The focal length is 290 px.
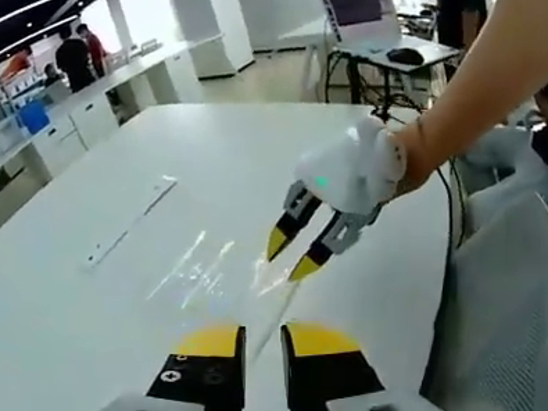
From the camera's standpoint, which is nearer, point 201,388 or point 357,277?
point 201,388

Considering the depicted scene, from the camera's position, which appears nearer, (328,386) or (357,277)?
(328,386)

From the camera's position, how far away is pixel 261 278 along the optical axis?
41.6 centimetres

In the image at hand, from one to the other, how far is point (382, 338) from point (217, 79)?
4.40 meters

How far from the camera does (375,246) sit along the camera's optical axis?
41.8 centimetres

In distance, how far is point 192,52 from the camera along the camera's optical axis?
12.953ft

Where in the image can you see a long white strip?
(132, 220)

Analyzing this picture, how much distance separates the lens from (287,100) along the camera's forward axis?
2.87 meters

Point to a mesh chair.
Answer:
(504, 326)

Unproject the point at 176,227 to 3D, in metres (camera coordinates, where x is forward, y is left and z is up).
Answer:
(0.537, 0.184, -0.042)

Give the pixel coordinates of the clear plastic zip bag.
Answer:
[196, 268]

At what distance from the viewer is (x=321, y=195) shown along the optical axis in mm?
219

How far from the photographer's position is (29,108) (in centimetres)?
163.2

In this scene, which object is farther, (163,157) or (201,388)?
(163,157)

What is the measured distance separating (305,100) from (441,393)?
2809mm

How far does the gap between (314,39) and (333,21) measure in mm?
1478

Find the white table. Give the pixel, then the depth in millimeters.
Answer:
(60, 313), 405 millimeters

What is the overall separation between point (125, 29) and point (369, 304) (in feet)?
21.10

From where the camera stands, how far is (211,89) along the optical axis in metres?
3.77

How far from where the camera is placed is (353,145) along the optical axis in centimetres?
20.2

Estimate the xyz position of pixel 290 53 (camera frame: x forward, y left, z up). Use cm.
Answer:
(450.2, -30.3, 256.6)
